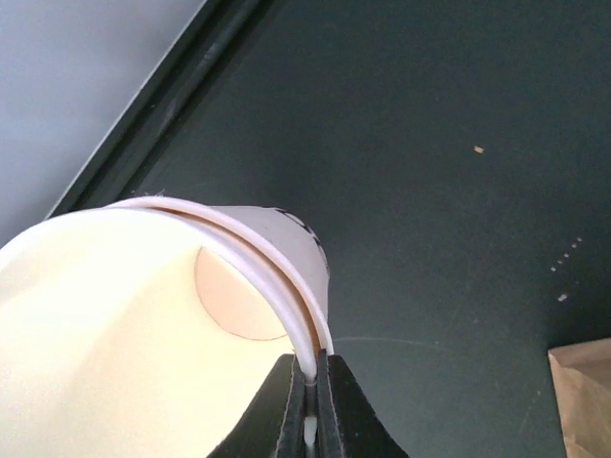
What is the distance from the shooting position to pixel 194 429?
0.429ft

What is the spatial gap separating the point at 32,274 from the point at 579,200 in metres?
0.310

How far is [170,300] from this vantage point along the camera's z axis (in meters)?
0.156

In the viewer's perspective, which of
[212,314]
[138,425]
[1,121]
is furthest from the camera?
[1,121]

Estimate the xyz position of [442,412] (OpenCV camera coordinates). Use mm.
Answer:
(96, 128, 276)

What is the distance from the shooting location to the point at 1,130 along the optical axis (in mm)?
239

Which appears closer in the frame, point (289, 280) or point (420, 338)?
point (289, 280)

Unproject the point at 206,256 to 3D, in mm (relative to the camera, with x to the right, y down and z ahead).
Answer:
(-42, 12, 169)

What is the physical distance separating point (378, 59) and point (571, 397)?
0.855 ft

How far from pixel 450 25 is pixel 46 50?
25.5cm

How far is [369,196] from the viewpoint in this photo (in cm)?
27.9

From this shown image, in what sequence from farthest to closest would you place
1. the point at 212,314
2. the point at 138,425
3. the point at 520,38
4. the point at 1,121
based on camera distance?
the point at 520,38, the point at 1,121, the point at 212,314, the point at 138,425

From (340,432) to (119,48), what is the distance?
0.288 metres

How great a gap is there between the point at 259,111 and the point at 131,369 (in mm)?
200

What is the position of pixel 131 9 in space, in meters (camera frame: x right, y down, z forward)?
(-0.110, -0.139, 0.254)

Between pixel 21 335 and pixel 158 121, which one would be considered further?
pixel 158 121

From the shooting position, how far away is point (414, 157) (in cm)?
27.7

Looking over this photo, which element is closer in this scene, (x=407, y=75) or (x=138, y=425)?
(x=138, y=425)

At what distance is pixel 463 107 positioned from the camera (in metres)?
0.275

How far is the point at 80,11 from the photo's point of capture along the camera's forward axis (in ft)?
0.751

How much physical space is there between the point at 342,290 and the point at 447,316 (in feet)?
0.244

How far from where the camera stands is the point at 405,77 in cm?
27.8

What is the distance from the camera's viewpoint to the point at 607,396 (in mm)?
217
